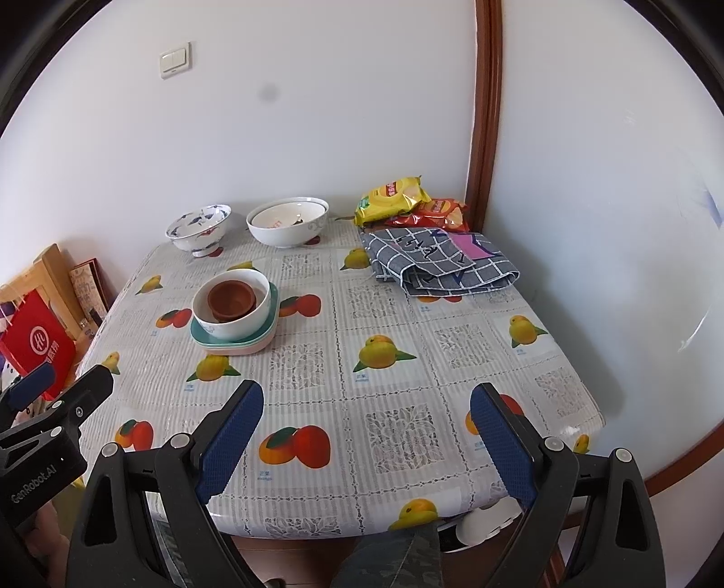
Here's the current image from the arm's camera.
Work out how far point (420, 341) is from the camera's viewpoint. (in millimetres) About 405 millimetres from the camera.
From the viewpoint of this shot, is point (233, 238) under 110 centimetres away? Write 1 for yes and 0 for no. 1
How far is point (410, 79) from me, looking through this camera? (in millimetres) Looks like 529 millimetres.
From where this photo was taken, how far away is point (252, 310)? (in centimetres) Close to 37.5 centimetres.
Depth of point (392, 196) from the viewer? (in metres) Around 0.610 metres.
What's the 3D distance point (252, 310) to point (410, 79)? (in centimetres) Roughly 66.8 centimetres in a straight line.
